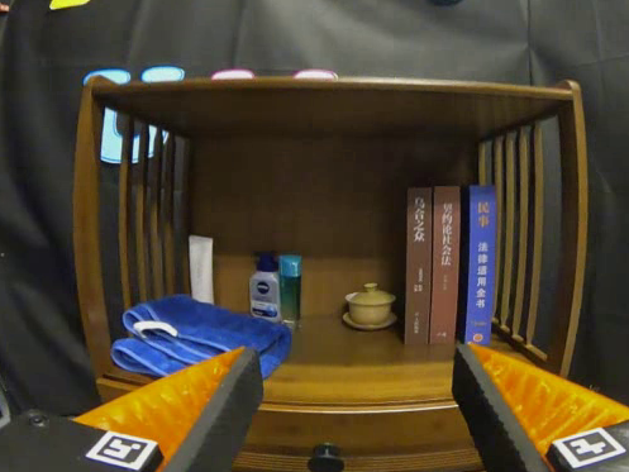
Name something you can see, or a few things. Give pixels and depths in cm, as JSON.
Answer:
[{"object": "closed drawer", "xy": [353, 438], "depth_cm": 41.5}]

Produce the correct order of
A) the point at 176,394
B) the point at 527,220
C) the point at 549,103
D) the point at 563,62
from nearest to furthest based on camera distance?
the point at 176,394 → the point at 549,103 → the point at 527,220 → the point at 563,62

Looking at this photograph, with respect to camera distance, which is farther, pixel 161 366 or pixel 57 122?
pixel 57 122

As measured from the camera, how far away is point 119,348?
440 mm

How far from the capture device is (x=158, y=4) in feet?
3.30

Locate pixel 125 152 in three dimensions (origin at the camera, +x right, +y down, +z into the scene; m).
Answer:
(-0.247, -0.114, 0.488)

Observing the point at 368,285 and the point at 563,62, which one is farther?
the point at 563,62

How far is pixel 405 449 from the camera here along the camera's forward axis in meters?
0.41

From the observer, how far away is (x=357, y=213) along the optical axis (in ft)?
2.37

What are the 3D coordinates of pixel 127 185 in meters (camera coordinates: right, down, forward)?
(-0.241, -0.066, 0.491)

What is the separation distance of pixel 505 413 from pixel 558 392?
0.064 feet

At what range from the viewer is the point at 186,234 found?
71.0 centimetres

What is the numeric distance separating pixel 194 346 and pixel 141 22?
1.09 meters

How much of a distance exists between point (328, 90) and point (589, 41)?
981mm

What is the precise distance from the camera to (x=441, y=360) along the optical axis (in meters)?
0.52

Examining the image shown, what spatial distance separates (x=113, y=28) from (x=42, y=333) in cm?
110.7

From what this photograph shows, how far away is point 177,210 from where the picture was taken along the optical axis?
27.61 inches

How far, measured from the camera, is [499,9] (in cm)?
103.2
